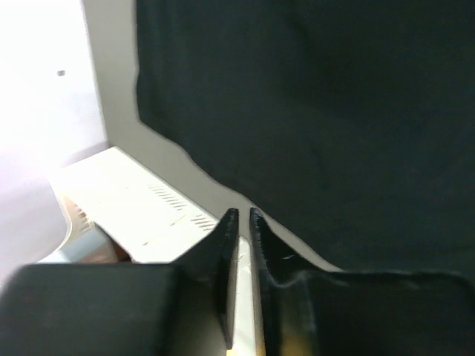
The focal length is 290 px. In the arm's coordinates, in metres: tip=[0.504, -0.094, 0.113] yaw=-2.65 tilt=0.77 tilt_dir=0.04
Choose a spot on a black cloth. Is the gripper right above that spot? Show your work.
Black cloth: at (329, 109)
Spot straight below the gripper: (321, 158)
Error right in the picture ≈ 0.001 m
Error up in the picture ≈ 0.035 m
Picture right, in the arm's axes = (cos(yaw), sin(yaw)) = (cos(-2.65), sin(-2.65)) = (-0.882, -0.472)
Picture up, in the arm's axes = (-sin(yaw), cos(yaw)) = (0.472, -0.882)
Move = error right · picture right + error up · picture up = 0.001 · (-0.882, -0.472) + 0.035 · (0.472, -0.882) = (0.016, -0.031) m
New position = tip + move = (0.504, -0.094) + (0.016, -0.031) = (0.520, -0.125) m
Distance to move = √(0.016² + (-0.031)²) = 0.035 m
Lined up (within 0.02 m)? 0.035 ≥ 0.02, so no
